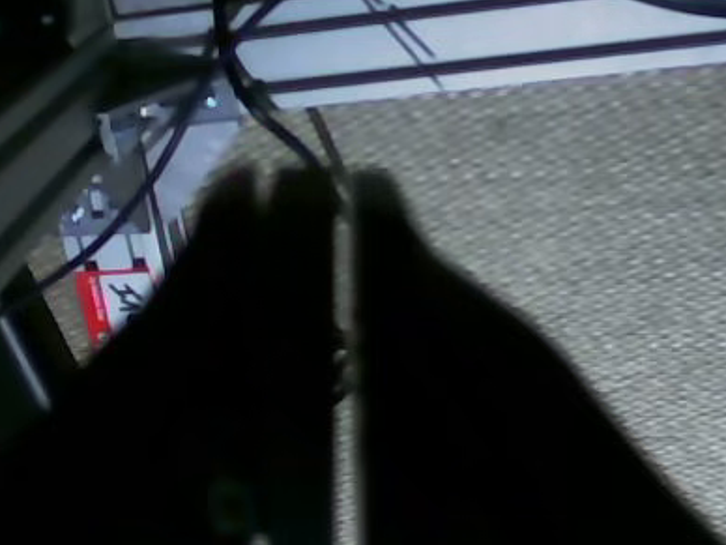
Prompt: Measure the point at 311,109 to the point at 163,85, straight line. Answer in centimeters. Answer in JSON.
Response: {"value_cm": 11.0}

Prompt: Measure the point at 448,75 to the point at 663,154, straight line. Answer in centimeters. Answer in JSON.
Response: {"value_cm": 15.7}

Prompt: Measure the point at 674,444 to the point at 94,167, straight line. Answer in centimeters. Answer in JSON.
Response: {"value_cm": 46.3}

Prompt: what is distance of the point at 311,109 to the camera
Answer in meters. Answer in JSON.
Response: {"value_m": 0.673}

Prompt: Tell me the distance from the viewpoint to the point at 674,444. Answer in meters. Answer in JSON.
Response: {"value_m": 0.758}

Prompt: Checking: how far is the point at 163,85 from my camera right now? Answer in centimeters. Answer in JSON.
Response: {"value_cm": 60.2}

